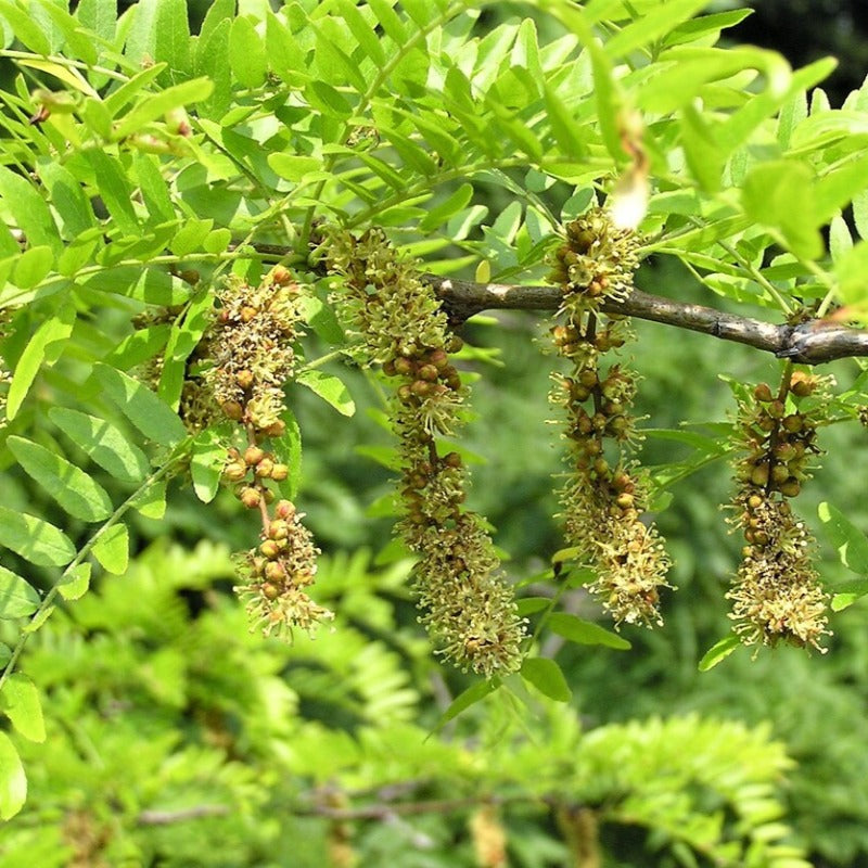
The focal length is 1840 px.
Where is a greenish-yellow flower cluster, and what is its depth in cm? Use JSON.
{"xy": [425, 470], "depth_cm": 31.9}
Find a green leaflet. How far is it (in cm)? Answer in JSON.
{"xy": [39, 354], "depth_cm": 30.8}
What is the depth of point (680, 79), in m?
0.253
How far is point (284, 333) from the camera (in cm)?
30.9
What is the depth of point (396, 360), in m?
0.311
